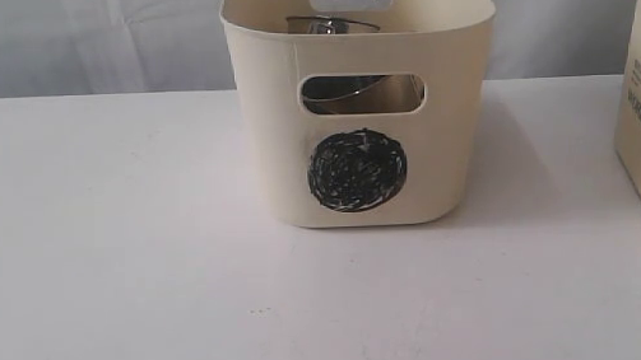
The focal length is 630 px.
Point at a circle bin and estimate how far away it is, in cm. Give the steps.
Location: (379, 163)
Edge pixels: (242, 110), (478, 110)
Size in pixels = 478 - 242 = 236 px
True size ≈ 15.5 cm
Depth = focal length × true size / size in pixels = 630 × 15.5 / 236 = 41.4 cm
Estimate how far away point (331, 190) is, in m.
0.429
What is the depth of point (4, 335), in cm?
37.0
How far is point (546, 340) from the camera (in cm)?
36.4
